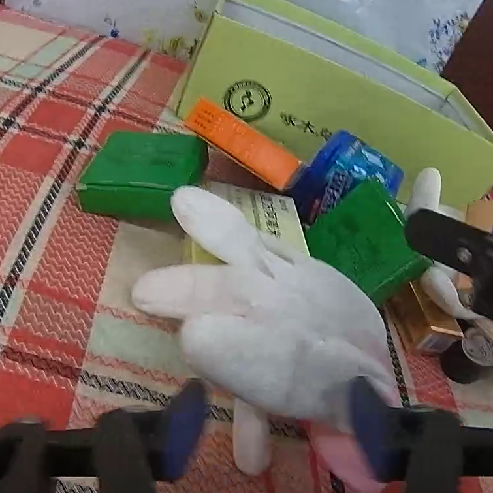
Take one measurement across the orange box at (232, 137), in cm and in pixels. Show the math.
True size ≈ 6.8 cm
Endpoints: (191, 110), (296, 180)
Size in pixels = √((296 − 191)² + (180 − 110)²) = 126 px
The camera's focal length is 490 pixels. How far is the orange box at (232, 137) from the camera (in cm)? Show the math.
Distance = focal length × true size / size in pixels = 490 × 6.8 / 126 = 26.4 cm
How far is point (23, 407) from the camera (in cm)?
15.5
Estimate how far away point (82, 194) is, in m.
0.23
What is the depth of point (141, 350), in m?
0.20
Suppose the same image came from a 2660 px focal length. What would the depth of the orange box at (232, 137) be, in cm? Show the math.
Distance = focal length × true size / size in pixels = 2660 × 6.8 / 126 = 143.6 cm
